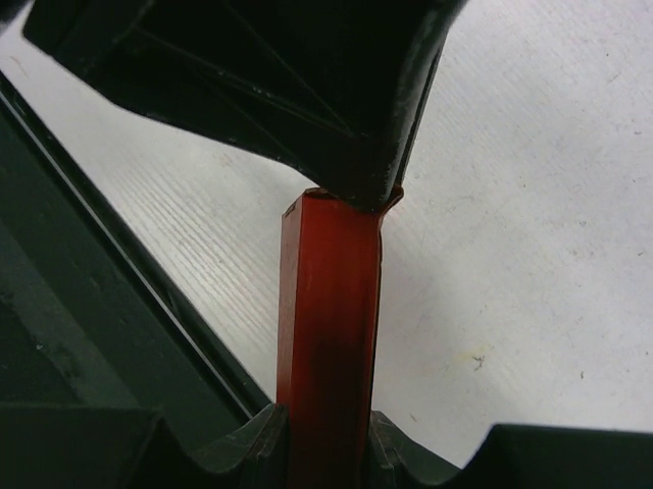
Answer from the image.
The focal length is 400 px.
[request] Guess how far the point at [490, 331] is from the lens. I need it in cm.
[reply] Roughly 22.5 cm
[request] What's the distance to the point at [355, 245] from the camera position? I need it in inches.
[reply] Roughly 4.2 in
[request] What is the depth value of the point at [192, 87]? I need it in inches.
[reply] Roughly 3.0 in
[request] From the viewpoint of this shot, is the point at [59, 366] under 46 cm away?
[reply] Yes
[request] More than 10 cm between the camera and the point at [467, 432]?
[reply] Yes
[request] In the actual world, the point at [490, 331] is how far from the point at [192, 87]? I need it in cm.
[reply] Roughly 20.6 cm
